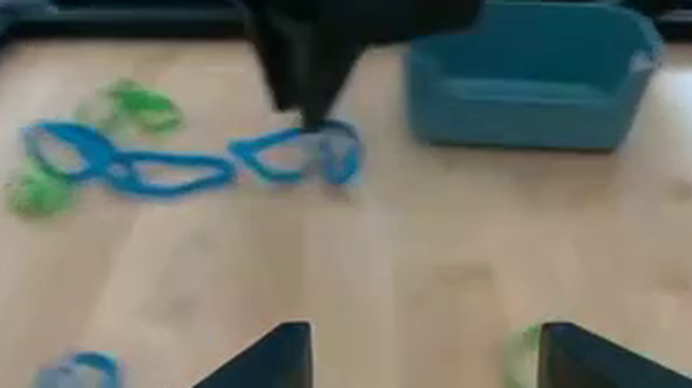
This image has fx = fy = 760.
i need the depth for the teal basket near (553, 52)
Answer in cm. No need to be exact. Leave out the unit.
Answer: 50
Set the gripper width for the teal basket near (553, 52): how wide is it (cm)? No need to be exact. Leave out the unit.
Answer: 14
